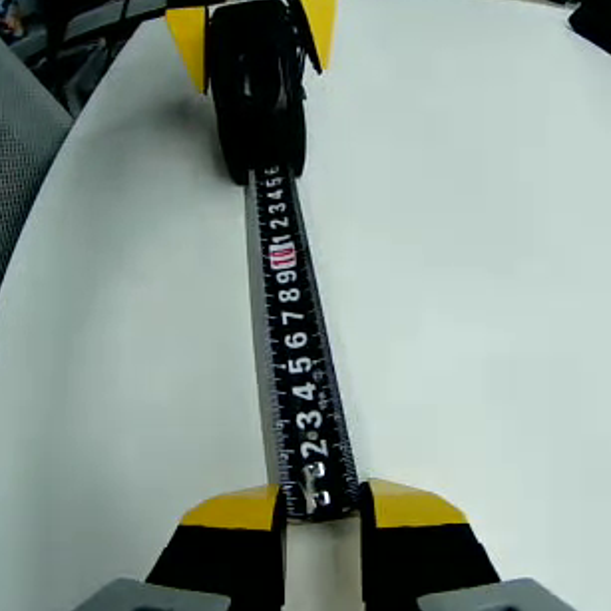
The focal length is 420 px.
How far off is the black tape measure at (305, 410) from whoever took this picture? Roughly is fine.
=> Depth: 13 centimetres.
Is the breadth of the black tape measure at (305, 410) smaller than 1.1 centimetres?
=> no
